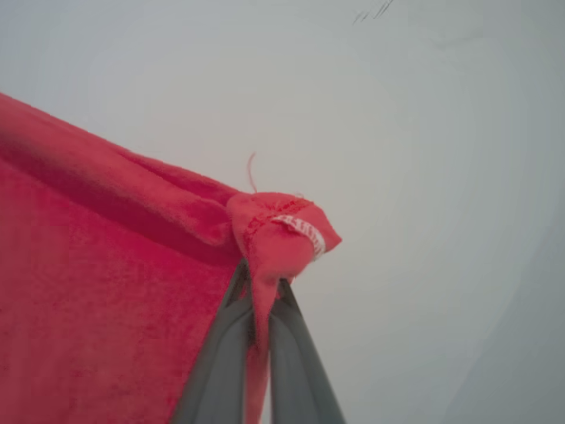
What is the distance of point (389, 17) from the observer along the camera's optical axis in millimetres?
303

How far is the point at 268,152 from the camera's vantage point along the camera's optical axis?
1.193 ft

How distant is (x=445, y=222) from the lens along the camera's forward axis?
0.352m

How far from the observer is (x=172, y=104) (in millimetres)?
359

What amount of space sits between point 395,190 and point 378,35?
0.167m

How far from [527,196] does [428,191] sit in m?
0.104

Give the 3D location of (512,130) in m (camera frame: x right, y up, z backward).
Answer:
(0.254, 0.090, -0.337)

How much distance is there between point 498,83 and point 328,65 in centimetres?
17.6

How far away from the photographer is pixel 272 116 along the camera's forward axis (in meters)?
0.366

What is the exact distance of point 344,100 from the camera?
0.341 metres

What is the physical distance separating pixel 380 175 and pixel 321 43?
0.162 meters

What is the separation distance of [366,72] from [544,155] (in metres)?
0.223

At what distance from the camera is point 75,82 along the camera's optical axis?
1.112 feet

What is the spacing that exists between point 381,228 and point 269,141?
0.559 feet

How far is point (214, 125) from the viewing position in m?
0.366

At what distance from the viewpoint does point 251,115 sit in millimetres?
365

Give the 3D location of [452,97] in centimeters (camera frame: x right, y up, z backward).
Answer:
(17.7, 12.0, -31.8)

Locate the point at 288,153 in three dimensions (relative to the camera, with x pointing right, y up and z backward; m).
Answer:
(0.006, 0.072, -0.363)
